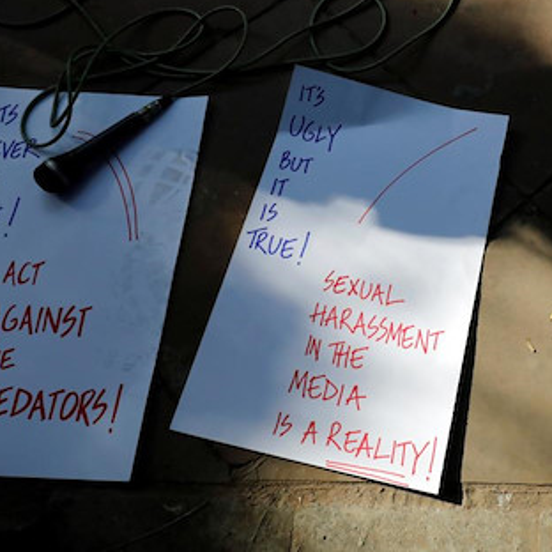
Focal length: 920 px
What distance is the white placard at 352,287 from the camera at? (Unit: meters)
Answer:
1.26 m
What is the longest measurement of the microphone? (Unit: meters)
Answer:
0.23 m
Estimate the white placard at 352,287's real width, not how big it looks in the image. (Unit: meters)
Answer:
0.33 m
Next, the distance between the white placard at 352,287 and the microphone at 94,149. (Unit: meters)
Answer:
0.44 m
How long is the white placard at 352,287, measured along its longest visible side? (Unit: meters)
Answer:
0.52 m
